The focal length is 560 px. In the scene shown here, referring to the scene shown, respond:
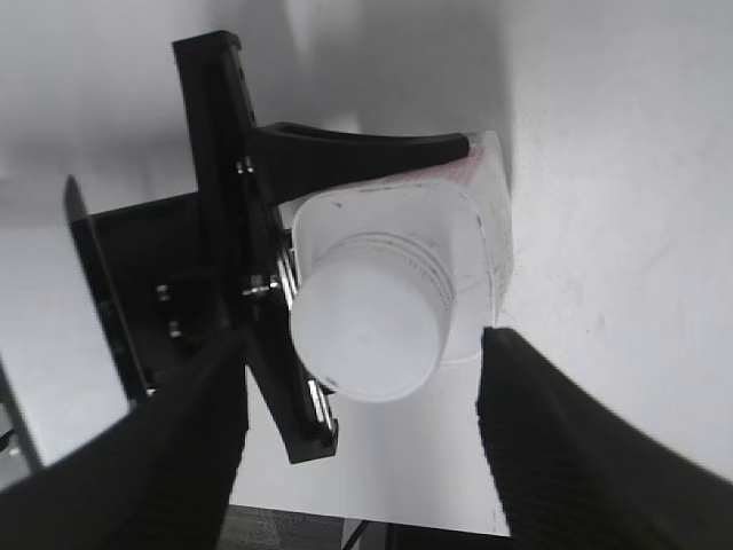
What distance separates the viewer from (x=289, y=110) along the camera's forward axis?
0.256 metres

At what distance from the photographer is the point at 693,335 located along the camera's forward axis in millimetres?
244

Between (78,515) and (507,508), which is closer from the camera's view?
(78,515)

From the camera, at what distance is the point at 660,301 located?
242 millimetres

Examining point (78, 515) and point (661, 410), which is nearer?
point (78, 515)

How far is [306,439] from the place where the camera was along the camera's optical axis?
23.2cm

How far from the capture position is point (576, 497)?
0.073 metres

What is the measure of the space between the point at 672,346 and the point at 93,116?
0.299 metres

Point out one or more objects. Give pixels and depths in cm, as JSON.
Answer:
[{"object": "cap", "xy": [364, 325], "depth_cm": 14.2}, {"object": "bottle", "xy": [463, 235], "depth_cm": 16.1}]

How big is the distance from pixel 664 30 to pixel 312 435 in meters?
0.202

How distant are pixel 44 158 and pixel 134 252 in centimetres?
16.9

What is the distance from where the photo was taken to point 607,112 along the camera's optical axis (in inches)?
8.49

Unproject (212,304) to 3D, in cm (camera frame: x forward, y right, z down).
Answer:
(18.1, -5.1, 1.6)

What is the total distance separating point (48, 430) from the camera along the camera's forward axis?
0.140 metres

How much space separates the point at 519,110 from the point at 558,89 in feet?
0.053

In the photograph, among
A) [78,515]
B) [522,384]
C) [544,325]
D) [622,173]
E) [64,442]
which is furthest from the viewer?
[544,325]

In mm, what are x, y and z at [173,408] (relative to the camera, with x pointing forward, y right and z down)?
(87, -30, 24)

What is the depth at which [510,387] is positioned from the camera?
3.90 inches
